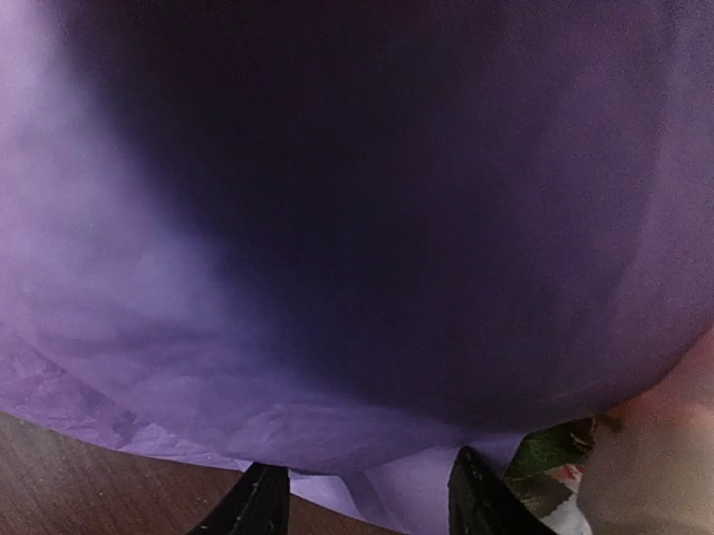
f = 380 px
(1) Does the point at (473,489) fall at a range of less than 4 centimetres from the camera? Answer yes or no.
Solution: no
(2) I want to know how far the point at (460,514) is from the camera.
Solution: 7.9 centimetres or so.
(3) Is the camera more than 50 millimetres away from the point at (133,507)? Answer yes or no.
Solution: yes
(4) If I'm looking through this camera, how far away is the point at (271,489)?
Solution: Roughly 7.7 centimetres from the viewpoint.
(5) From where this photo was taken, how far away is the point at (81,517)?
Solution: Depth: 12.2 centimetres.
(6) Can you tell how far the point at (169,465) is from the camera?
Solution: 13.7 centimetres from the camera.
